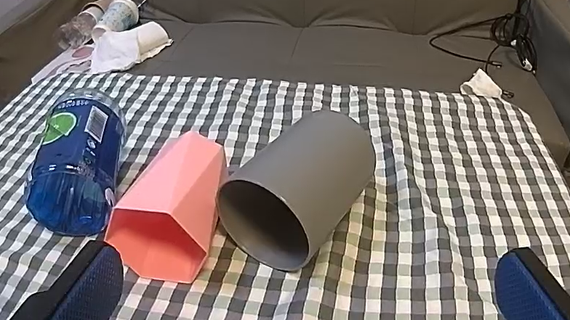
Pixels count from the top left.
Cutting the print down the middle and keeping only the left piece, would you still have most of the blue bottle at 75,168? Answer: yes
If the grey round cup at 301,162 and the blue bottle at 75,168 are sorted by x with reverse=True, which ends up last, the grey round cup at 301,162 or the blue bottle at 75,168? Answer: the blue bottle
